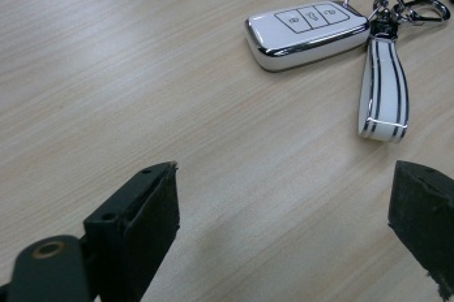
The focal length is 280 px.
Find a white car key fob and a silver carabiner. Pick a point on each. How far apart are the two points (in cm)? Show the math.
White car key fob: pixel (298, 35), depth ≈ 15.0 cm
Silver carabiner: pixel (405, 16), depth ≈ 16.4 cm
Difference in the image plane ≈ 6.7 cm
Depth difference = 16.4 − 15.0 = 1.4 cm
Distance = √(difference in the image plane² + depth difference²) = √(6.7² + 1.4²) = 6.8 cm
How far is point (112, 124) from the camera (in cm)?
14.6
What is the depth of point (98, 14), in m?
0.191
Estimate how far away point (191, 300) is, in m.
0.106
